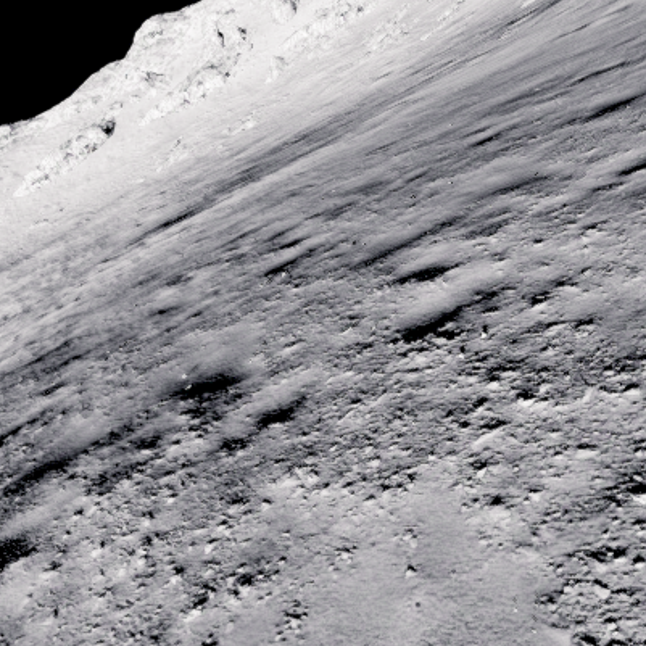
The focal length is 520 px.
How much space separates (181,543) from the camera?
3189mm

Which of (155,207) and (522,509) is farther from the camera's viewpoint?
(155,207)

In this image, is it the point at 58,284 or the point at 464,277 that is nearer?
the point at 464,277

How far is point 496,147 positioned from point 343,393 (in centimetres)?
579

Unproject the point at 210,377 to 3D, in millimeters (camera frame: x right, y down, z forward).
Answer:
(-1079, 557, 5235)

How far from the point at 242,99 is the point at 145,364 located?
170ft

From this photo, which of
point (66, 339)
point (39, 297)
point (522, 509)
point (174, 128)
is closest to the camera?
point (522, 509)

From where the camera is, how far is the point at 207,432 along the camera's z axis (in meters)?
4.28

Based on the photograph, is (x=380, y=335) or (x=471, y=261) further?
(x=471, y=261)

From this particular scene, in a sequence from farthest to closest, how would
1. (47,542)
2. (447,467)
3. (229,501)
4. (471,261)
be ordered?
(471,261), (47,542), (229,501), (447,467)

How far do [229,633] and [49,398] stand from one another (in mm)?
6069

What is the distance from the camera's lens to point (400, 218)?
7.05 m

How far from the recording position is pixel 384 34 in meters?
42.9

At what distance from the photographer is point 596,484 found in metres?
2.11

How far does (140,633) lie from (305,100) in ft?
151

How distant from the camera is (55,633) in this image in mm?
3033

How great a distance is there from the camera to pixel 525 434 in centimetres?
257

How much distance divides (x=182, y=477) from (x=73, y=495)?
119cm

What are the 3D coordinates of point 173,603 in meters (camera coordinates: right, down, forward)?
(-0.79, 1.50, 2.78)

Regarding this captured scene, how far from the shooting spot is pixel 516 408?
9.10 ft

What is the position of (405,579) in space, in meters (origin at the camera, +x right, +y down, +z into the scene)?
(0.37, 1.14, 2.19)

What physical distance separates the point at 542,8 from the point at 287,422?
27.1 metres

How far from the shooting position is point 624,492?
79.2 inches
